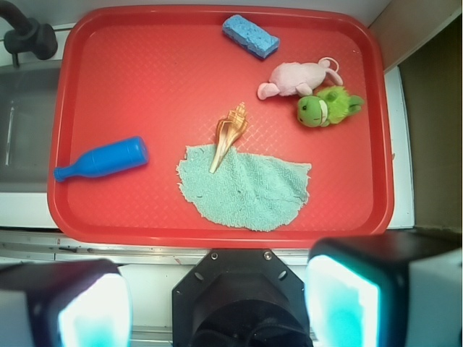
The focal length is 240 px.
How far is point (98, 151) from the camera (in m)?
0.259
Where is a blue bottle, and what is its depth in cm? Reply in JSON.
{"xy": [102, 159], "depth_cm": 25.7}
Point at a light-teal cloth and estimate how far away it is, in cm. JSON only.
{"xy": [246, 187], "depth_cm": 27.9}
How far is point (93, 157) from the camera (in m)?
0.257
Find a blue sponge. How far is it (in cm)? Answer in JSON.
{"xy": [250, 35], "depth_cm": 28.5}
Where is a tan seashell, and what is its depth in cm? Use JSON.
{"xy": [229, 131], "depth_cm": 27.0}
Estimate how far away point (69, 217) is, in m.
0.272
